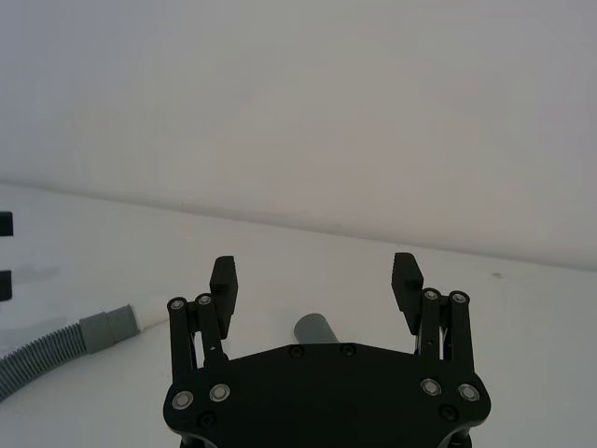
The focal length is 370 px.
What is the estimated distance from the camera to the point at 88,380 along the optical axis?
26.1 cm

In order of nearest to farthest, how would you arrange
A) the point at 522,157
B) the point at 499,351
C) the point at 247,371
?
the point at 247,371 → the point at 499,351 → the point at 522,157

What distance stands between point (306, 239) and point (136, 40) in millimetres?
273

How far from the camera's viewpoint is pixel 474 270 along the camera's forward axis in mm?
363

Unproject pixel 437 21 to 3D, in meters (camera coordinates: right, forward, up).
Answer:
(0.112, 0.296, 0.165)

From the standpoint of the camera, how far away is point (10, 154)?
49.0cm

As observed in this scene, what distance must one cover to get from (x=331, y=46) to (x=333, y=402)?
1.009ft

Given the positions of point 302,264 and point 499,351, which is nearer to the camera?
point 499,351

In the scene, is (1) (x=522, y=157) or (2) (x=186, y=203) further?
(2) (x=186, y=203)

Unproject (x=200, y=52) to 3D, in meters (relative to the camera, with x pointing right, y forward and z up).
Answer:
(-0.099, 0.359, 0.169)

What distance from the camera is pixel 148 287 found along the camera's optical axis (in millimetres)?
348

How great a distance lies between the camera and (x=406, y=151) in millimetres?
363

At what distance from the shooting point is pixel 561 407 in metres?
0.227

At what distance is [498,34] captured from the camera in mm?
291

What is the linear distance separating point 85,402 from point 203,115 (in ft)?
0.935

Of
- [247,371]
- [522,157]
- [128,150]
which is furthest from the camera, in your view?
[128,150]

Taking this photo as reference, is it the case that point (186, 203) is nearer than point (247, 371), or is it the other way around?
point (247, 371)

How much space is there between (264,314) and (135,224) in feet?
0.692

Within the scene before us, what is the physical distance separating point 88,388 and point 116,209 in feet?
0.840

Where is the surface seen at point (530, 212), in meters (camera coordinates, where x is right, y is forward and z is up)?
(0.232, 0.366, 0.012)

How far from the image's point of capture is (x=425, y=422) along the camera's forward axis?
0.309 ft

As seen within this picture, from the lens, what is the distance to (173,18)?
34.8cm

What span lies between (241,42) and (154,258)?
232 millimetres
